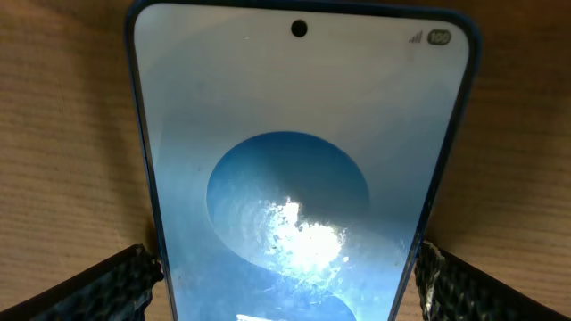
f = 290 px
Distance of the phone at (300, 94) from the gripper fingertips?
about 56 millimetres
